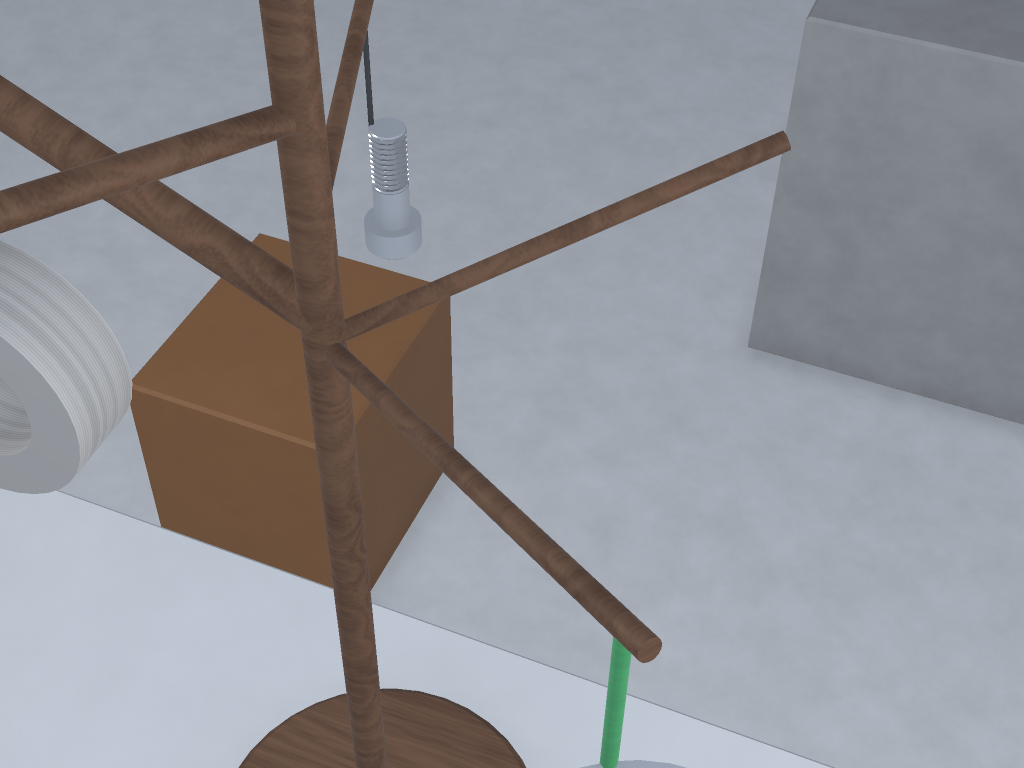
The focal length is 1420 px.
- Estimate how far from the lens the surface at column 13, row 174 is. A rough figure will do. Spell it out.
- Two hundred thirty-two centimetres
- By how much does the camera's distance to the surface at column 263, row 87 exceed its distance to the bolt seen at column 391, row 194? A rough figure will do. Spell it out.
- Two hundred seven centimetres
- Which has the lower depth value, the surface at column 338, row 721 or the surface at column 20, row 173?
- The surface at column 338, row 721
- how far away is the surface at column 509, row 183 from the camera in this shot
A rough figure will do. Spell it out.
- Two hundred thirty-two centimetres
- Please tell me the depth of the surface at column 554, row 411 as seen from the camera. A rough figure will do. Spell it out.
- One hundred ninety-five centimetres
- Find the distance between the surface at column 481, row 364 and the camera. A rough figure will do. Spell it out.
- Two hundred two centimetres
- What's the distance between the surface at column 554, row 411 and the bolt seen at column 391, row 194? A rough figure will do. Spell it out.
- One hundred fifty-one centimetres
